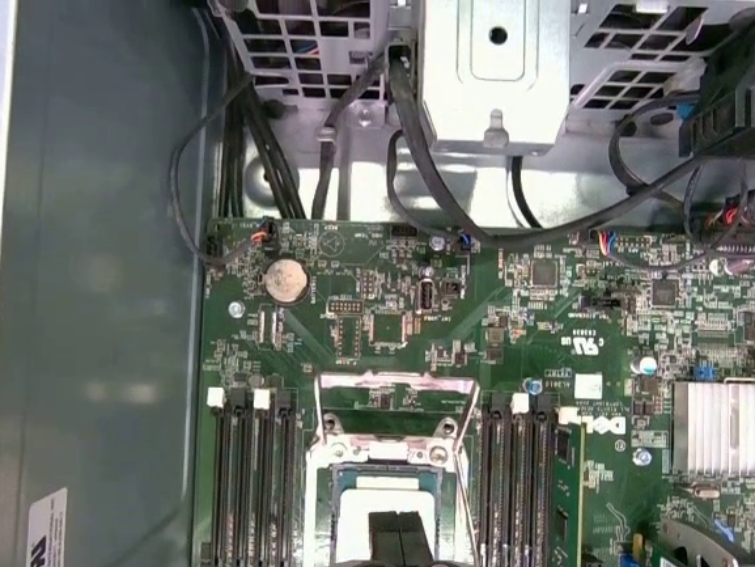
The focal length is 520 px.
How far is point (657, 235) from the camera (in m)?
0.25
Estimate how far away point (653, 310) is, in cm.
24.7
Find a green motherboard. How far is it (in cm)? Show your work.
Position in the image: (524, 369)
Endpoints: (199, 411), (674, 411)
Size in the image = 674 − 199 = 475 px
Physical size ≈ 22.5 cm
Distance = focal length × physical size ÷ size in the image = 520 × 22.5 ÷ 475 = 24.6 cm
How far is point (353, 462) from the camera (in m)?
0.24
